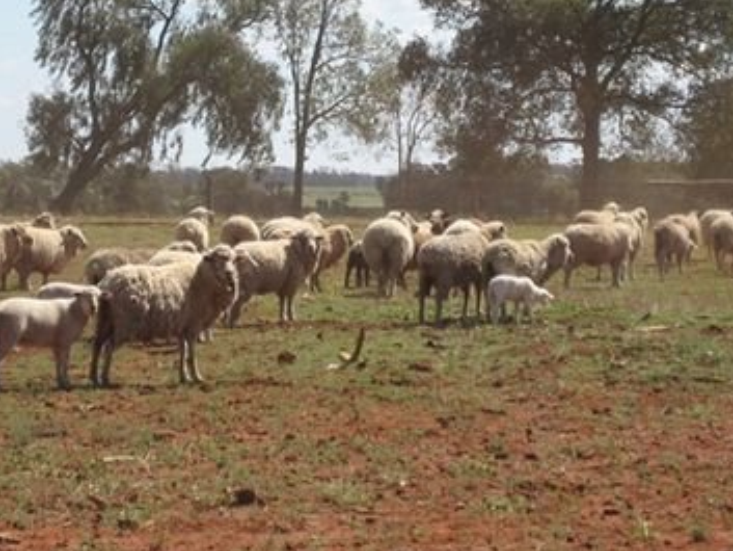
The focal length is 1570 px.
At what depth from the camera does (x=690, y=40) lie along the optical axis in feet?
189

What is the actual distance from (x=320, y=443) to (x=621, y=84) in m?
47.9

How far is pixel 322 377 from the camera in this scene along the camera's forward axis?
15146mm

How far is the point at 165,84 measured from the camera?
60.3 meters

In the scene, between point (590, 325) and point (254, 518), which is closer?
point (254, 518)

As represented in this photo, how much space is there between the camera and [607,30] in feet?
187

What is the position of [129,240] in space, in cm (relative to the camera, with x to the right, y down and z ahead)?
(-582, -87, 3849)

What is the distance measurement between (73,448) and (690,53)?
160ft

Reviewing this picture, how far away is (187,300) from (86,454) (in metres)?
3.86

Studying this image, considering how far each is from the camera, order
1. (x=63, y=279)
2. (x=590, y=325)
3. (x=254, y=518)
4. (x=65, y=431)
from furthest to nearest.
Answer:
(x=63, y=279)
(x=590, y=325)
(x=65, y=431)
(x=254, y=518)

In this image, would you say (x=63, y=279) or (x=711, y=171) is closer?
(x=63, y=279)

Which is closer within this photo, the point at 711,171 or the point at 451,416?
the point at 451,416

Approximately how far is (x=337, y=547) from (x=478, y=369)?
6.97m

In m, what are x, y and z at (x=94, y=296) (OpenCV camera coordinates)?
(-2.52, 0.19, 14.53)

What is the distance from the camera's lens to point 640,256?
1433 inches

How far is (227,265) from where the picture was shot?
1538 cm

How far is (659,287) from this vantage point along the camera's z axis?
86.6 ft

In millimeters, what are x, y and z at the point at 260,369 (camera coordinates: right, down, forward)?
(-1062, 936, 15778)

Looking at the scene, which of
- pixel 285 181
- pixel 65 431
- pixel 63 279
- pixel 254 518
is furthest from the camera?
pixel 285 181

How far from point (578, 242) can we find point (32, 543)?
58.6 feet

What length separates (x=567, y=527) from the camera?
949 centimetres

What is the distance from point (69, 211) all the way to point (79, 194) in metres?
1.21

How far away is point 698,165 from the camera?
5784cm
